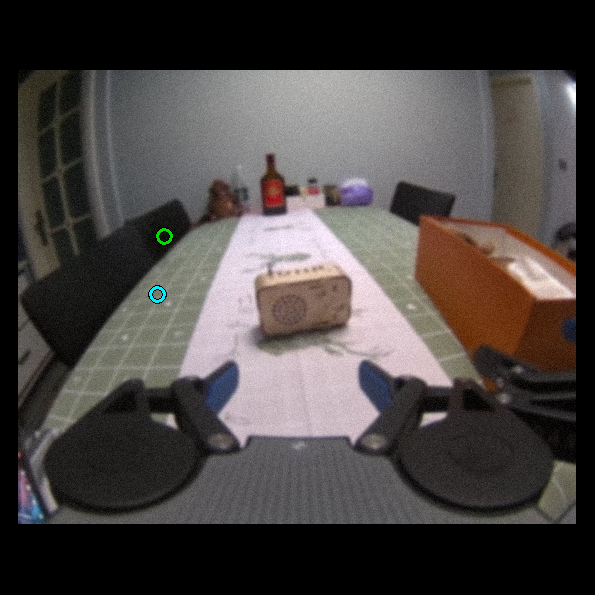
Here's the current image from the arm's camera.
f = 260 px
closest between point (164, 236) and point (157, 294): point (157, 294)
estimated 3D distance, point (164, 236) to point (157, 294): 0.369 m
